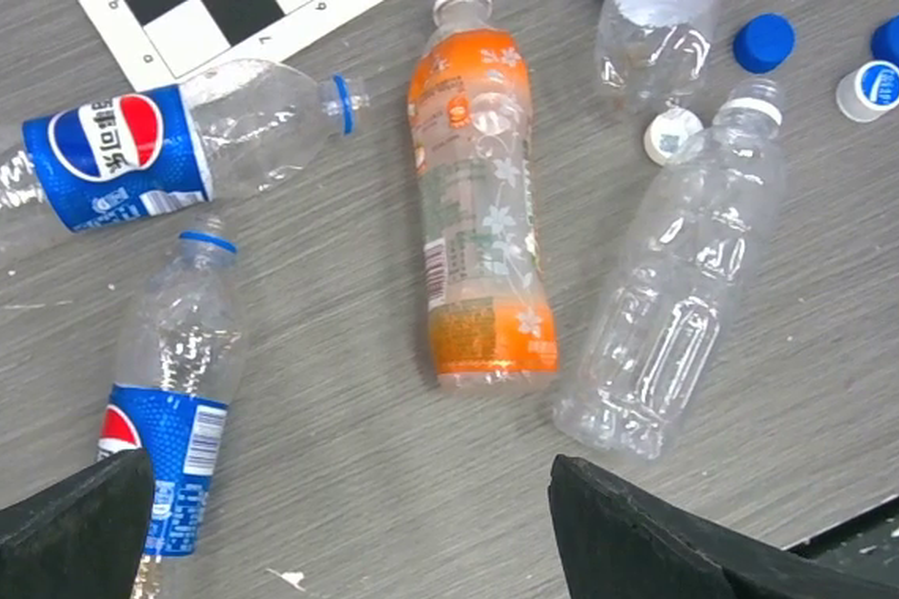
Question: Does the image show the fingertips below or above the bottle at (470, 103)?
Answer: below

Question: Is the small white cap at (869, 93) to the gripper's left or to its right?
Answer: right

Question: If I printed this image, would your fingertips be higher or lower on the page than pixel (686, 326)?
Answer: lower

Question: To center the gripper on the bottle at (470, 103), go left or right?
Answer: right

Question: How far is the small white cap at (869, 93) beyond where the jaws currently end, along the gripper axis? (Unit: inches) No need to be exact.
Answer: 11 in

